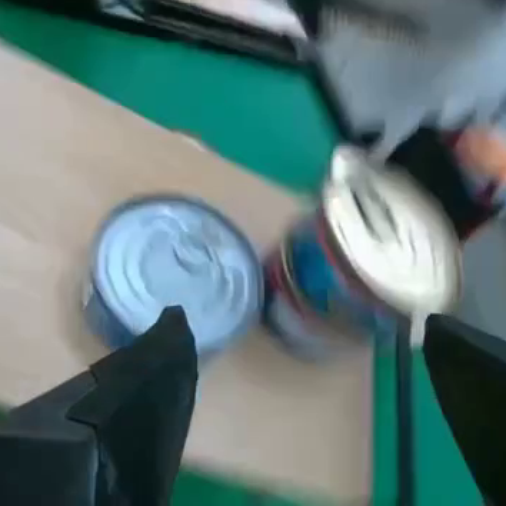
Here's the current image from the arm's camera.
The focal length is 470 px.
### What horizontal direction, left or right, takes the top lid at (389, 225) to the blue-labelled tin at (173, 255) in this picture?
Left.

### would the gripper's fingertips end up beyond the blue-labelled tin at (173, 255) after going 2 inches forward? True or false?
False.

